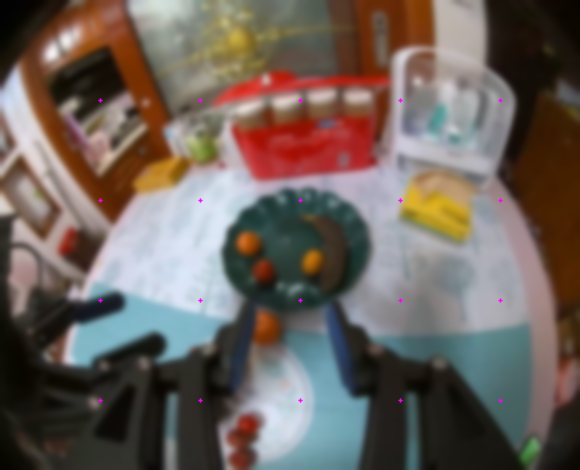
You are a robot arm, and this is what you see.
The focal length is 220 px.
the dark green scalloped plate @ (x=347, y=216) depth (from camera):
372 millimetres
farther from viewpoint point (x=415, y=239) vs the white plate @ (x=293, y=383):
Point (x=415, y=239)
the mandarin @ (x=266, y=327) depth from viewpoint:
273 millimetres
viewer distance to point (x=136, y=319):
343 millimetres
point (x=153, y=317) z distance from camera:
342 millimetres
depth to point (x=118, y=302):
151 millimetres
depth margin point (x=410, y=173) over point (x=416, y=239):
73 millimetres
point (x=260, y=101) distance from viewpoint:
343 millimetres
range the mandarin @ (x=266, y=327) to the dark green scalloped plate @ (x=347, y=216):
227 millimetres
